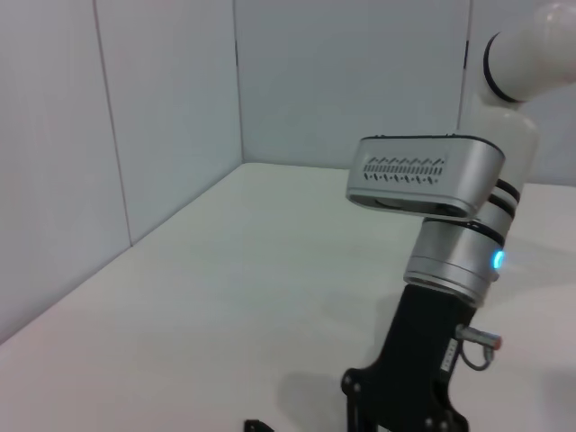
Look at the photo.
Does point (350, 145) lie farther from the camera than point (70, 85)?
Yep.
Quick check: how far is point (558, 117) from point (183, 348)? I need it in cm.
68.8cm.
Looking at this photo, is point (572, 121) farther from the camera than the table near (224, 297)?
Yep.
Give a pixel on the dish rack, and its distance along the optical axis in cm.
I can't see the dish rack here.
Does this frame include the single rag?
Nope.
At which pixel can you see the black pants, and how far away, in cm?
This photo doesn't show any black pants.
